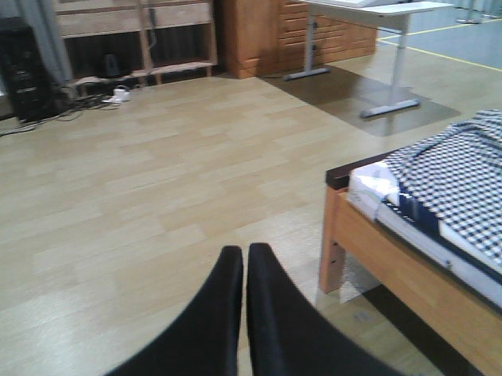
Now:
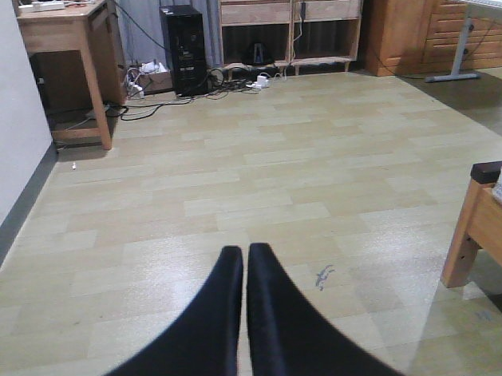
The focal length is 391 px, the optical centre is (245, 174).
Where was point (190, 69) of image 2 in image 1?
[30, 91]
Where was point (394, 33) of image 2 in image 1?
[248, 35]
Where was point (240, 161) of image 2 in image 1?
[102, 191]
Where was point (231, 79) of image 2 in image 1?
[85, 95]
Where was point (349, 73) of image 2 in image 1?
[212, 78]
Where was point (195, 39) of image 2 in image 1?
[30, 56]
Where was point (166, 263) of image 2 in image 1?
[15, 339]
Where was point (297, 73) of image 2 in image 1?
[159, 82]
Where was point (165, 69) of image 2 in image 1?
[0, 93]
